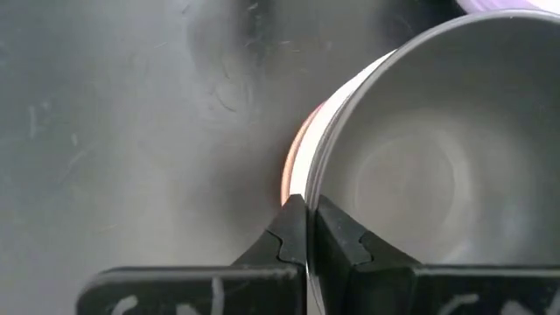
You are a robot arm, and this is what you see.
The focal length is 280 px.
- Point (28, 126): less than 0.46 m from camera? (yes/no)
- yes
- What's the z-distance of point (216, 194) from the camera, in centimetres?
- 23.2 cm
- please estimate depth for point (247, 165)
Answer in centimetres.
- 23.7 cm
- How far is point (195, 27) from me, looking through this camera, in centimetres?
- 23.5 cm
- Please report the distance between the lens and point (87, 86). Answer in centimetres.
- 22.0 cm
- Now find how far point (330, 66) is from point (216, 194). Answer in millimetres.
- 148 mm
